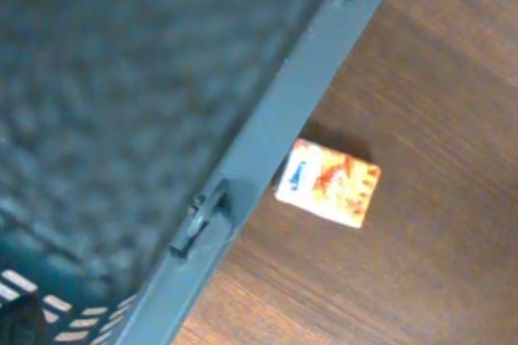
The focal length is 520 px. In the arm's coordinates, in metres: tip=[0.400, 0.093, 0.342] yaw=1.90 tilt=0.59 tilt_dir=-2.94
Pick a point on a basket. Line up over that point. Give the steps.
Basket: pixel (84, 10)
Going straight down, the gripper lands at: (270, 229)
Error right in the picture ≈ -0.156 m
Error up in the picture ≈ 0.177 m
Picture right, in the arm's axes = (cos(yaw), sin(yaw)) = (cos(1.90), sin(1.90)) = (-0.323, 0.946)
Picture up, in the arm's axes = (-sin(yaw), cos(yaw)) = (-0.946, -0.323)
Move = error right × picture right + error up × picture up = -0.156 × (-0.323, 0.946) + 0.177 × (-0.946, -0.323) = (-0.117, -0.205) m
Target = tip + move = (0.400, 0.093) + (-0.117, -0.205) = (0.283, -0.112) m
Distance to move = √((-0.117)² + (-0.205)²) = 0.236 m
Lined up before the move (within 0.02 m)? 0.236 ≥ 0.02, so no
